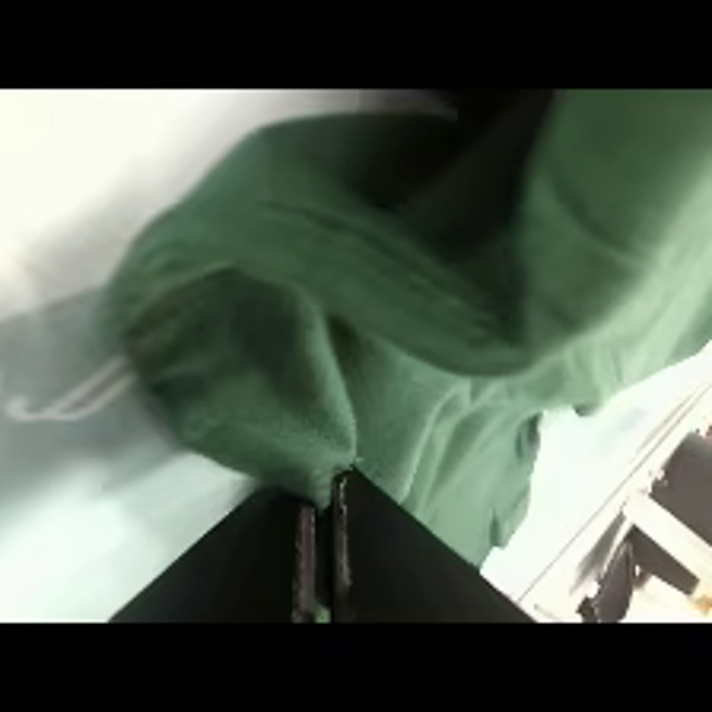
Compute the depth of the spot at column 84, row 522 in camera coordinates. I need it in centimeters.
14.4 cm.
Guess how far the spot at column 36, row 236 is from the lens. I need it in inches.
Looks like 4.3 in.
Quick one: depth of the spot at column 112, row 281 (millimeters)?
Approximately 124 mm.
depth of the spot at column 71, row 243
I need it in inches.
About 4.5 in.
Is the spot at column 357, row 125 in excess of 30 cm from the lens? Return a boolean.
false
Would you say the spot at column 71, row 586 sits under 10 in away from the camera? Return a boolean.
true
